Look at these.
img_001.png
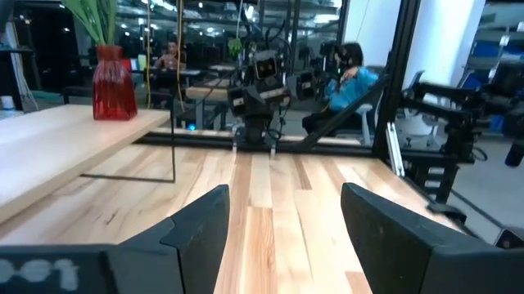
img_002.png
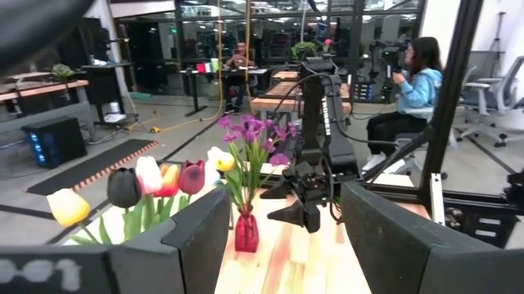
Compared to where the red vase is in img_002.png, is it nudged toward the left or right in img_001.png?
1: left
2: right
1
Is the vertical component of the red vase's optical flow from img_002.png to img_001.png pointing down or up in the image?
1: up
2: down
1
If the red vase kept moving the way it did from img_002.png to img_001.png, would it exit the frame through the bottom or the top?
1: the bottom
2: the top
2
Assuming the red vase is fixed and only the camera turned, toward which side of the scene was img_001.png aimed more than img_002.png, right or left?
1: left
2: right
2
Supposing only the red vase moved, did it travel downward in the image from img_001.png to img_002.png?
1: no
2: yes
2
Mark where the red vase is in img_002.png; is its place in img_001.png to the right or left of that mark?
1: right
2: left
2
